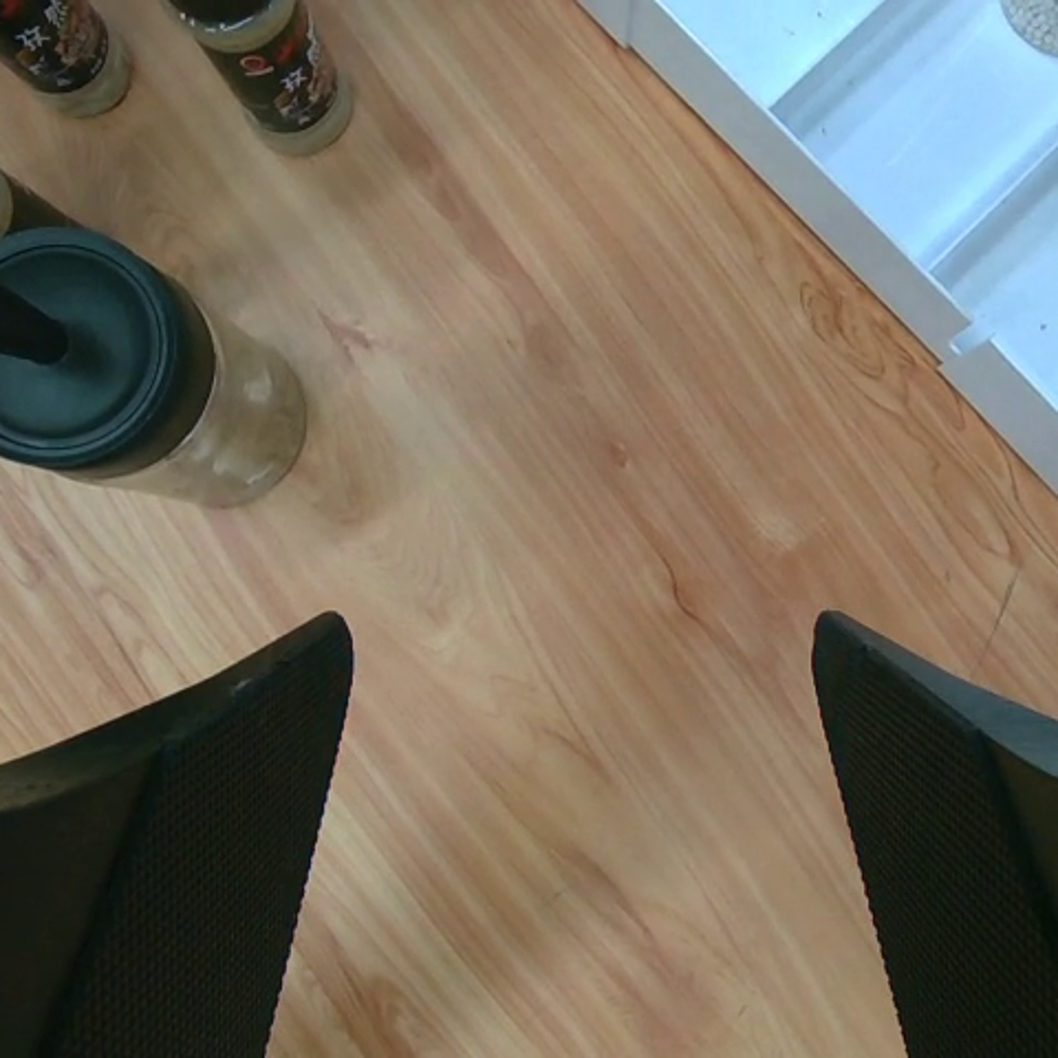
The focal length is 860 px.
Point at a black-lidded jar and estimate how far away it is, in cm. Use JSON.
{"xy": [162, 402], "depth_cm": 21.4}
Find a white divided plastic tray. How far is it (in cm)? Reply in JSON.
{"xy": [940, 148], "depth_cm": 32.9}
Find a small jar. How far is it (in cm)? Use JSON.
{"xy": [263, 45], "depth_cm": 26.2}
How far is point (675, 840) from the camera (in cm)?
31.7
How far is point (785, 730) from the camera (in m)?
0.320
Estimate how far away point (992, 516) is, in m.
0.328
